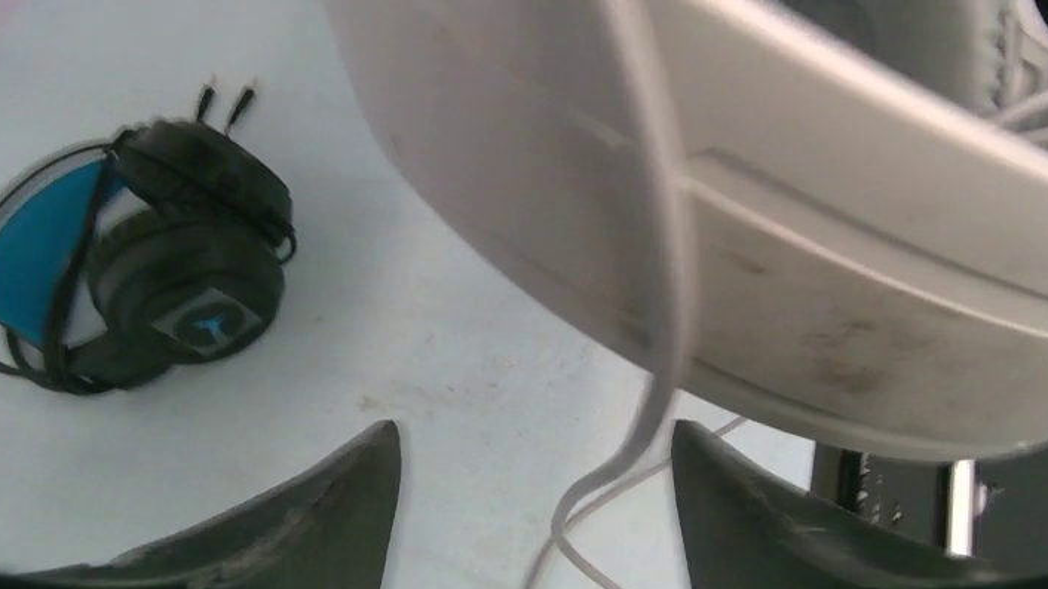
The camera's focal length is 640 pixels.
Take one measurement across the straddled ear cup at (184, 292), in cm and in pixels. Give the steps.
Real size ≈ 9.0 cm
Opposite edges: (184, 208), (184, 362)
Size in pixels = 362 - 208 = 154 px
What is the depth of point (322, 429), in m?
0.394
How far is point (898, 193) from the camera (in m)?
0.057
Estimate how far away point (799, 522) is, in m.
0.089
